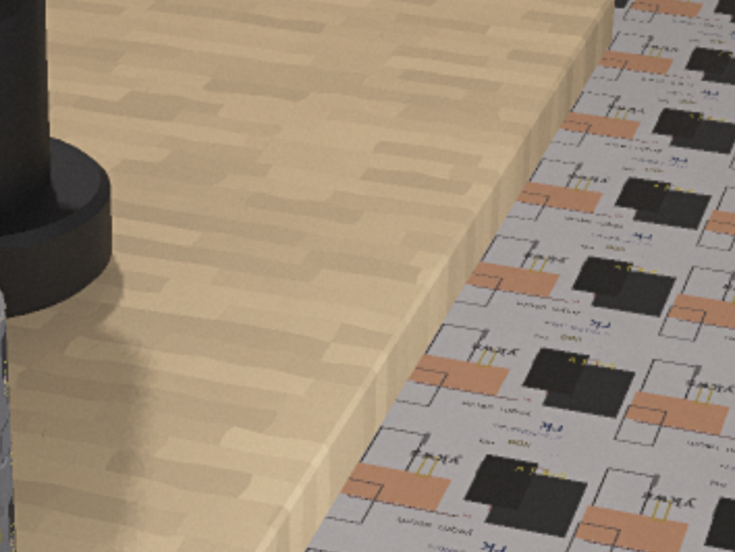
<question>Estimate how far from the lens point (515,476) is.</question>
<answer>2.07 metres</answer>
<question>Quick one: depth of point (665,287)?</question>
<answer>2.39 metres</answer>
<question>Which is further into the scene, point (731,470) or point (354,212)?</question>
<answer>point (731,470)</answer>
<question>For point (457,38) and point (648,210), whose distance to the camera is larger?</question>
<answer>point (648,210)</answer>
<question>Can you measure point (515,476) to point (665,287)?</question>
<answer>0.40 metres</answer>
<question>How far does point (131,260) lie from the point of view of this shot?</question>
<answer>0.96 metres</answer>
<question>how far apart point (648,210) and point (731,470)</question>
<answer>0.52 metres</answer>
